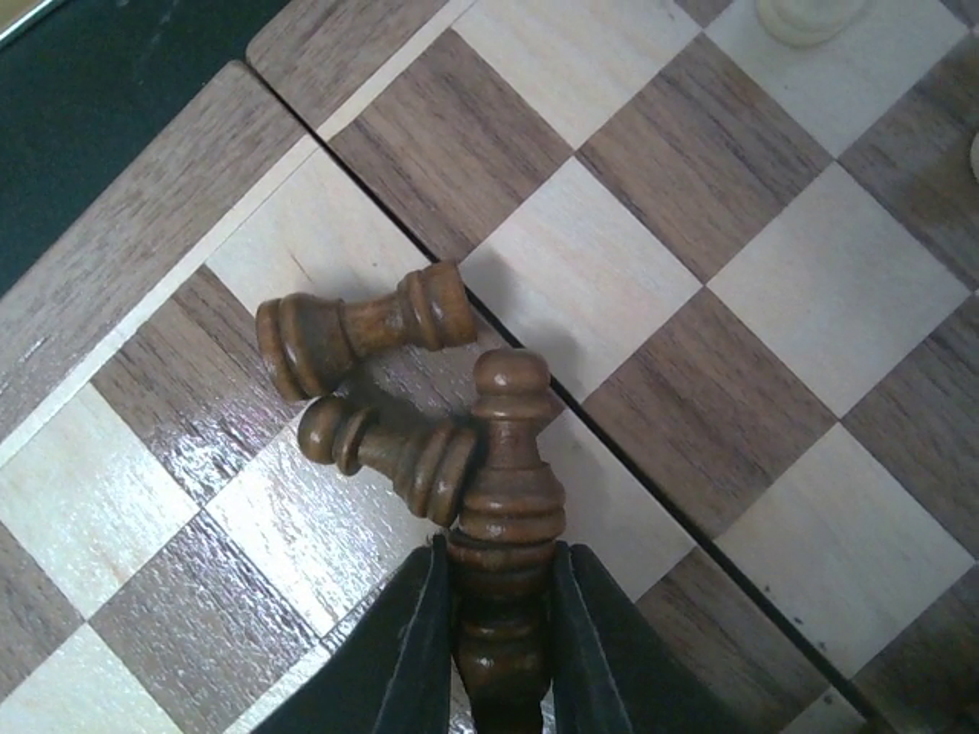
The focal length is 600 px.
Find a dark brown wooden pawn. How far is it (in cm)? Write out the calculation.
Pixel: (314, 340)
Edges: (263, 357), (465, 299)
Apparent size = sqrt((465 - 263)^2 + (357 - 299)^2) = 210 px
Real size: about 3.1 cm
Distance from the camera = focal length * real size / apparent size = 600 * 3.1 / 210 = 8.9 cm
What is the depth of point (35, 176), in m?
0.133
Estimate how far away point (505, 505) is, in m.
0.083
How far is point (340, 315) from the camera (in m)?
0.093
